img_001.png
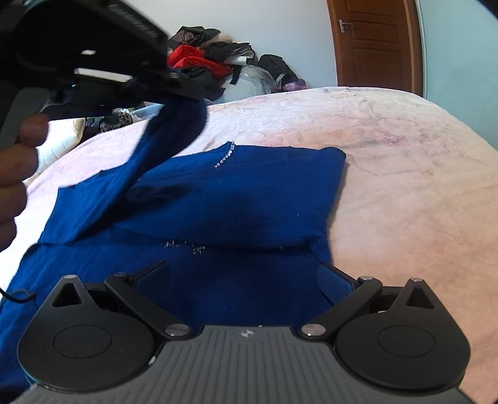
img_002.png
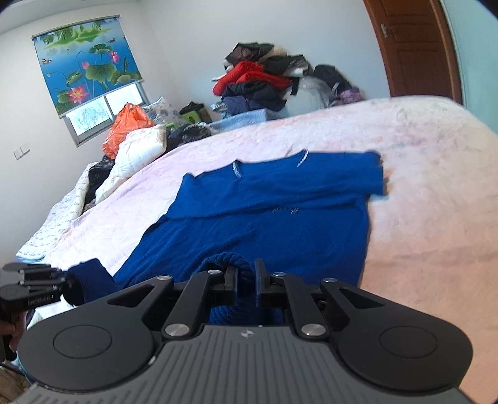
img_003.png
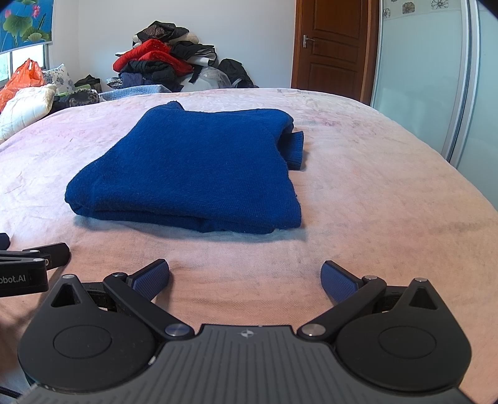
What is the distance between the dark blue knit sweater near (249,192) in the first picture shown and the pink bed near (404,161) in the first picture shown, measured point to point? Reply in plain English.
About 20.5 cm apart.
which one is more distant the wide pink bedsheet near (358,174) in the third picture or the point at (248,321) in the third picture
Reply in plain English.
It's the wide pink bedsheet near (358,174) in the third picture.
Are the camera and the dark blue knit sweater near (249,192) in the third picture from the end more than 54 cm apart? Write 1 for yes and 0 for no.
0
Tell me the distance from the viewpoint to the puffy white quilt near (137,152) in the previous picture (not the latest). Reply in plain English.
It's 102.6 cm away.
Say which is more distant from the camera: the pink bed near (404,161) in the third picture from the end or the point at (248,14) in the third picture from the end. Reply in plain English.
I think the point at (248,14) in the third picture from the end.
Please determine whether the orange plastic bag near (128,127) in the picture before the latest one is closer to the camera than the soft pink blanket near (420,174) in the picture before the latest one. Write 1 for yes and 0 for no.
0
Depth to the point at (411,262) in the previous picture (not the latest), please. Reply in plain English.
That's 19.9 cm.
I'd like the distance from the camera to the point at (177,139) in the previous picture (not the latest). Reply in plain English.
Its depth is about 119.5 cm.
